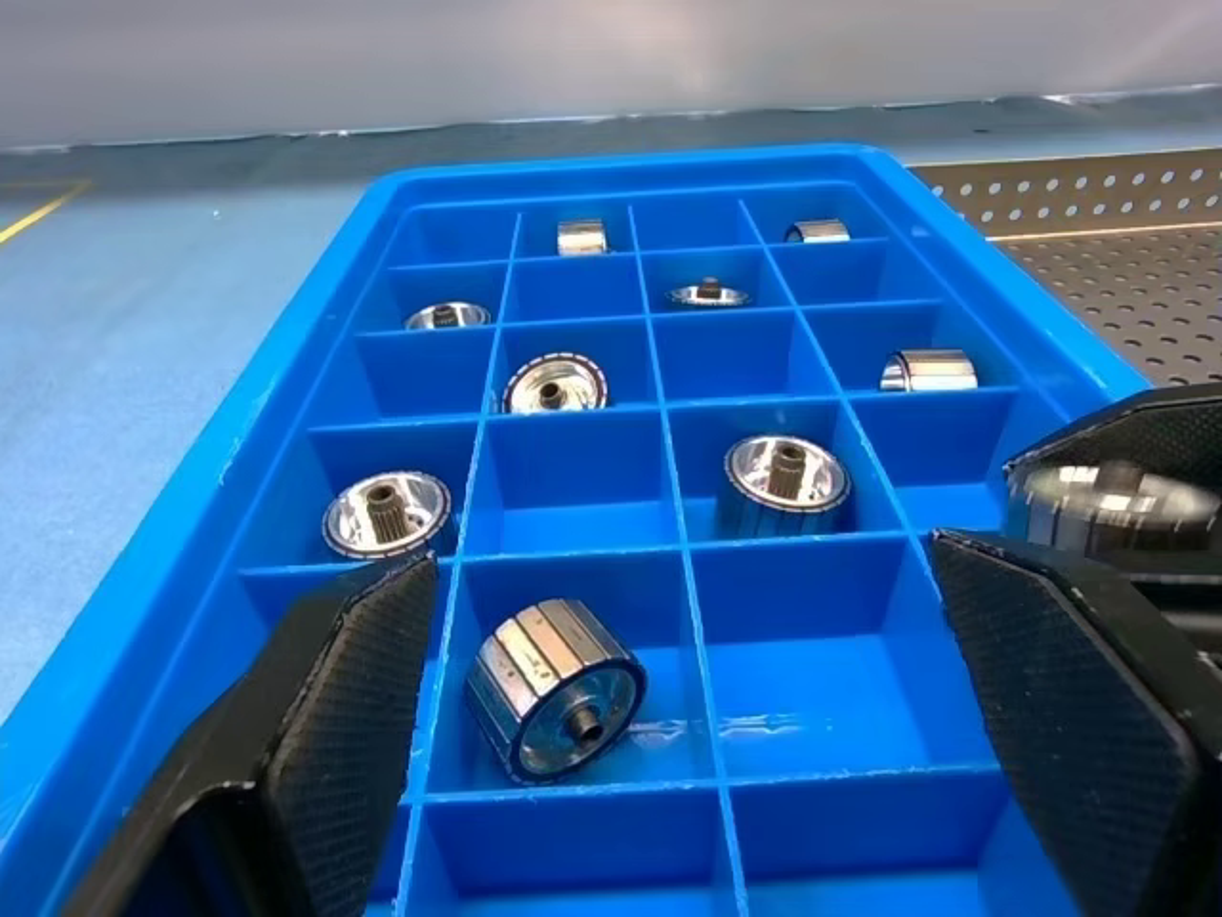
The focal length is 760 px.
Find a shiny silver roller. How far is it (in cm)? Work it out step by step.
Pixel: (554, 679)
Edge pixels: (483, 734), (621, 642)
Apparent size = √((621 - 483)² + (734 - 642)²) = 166 px
True size ≈ 3.3 cm
Distance = focal length · true size / apparent size = 760 · 3.3 / 166 = 15.1 cm
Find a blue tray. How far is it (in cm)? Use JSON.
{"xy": [718, 816], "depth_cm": 12.5}
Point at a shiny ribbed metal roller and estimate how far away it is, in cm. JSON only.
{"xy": [1089, 511], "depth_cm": 14.1}
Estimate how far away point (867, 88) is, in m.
0.587
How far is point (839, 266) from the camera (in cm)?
30.3
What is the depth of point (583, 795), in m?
0.125
